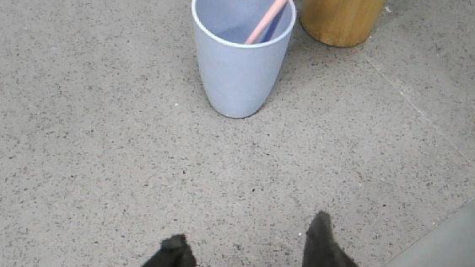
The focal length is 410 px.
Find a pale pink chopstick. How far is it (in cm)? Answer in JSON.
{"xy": [267, 17], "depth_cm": 31.2}
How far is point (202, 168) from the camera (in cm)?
36.2
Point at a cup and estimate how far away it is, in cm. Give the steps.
Location: (238, 72)
Endpoints: (197, 53), (285, 53)
Apparent span = 285 − 197 = 88 px
True span ≈ 6.9 cm
Distance = focal length × true span / apparent span = 410 × 6.9 / 88 = 32.1 cm
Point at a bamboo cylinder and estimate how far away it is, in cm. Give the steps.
Location: (339, 17)
Endpoints: (301, 17), (377, 17)
Apparent span = 377 − 301 = 76 px
True span ≈ 7.9 cm
Distance = focal length × true span / apparent span = 410 × 7.9 / 76 = 42.6 cm
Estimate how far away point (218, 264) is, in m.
0.32
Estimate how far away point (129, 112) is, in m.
0.38
